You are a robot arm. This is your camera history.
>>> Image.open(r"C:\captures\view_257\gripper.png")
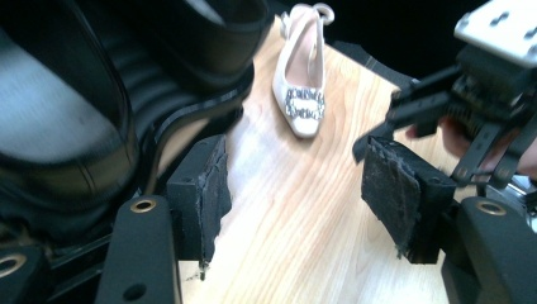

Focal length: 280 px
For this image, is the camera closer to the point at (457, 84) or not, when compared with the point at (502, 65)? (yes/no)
no

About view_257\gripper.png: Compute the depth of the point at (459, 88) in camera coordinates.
Around 212 mm.

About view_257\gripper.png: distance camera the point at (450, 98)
I'd say 217 mm.

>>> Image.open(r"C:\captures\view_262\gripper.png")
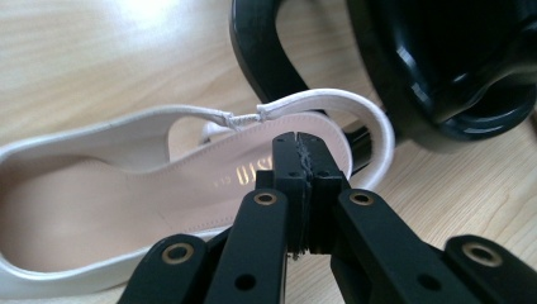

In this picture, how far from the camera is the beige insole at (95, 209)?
Around 162 mm.

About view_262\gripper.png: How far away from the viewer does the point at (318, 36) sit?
Maybe 268 mm.

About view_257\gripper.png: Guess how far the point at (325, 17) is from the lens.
It's about 444 mm away.

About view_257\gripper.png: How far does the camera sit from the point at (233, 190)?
Close to 339 mm.

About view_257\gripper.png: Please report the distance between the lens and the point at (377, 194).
Estimated at 94 mm.

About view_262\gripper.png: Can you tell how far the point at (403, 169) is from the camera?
It's roughly 240 mm from the lens.

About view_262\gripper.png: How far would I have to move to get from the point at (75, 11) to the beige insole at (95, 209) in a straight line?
Estimated: 149 mm.

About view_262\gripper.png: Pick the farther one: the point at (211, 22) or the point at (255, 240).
Farther: the point at (211, 22)

